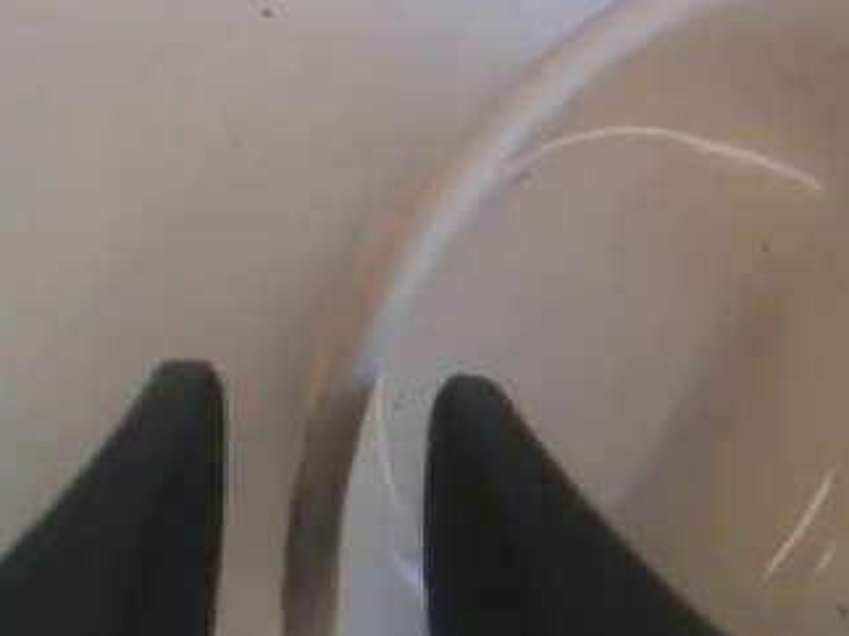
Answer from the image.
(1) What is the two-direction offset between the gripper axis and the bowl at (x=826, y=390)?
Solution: right 68 mm, down 20 mm
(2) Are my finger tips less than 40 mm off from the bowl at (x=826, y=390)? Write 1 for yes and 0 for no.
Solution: 0
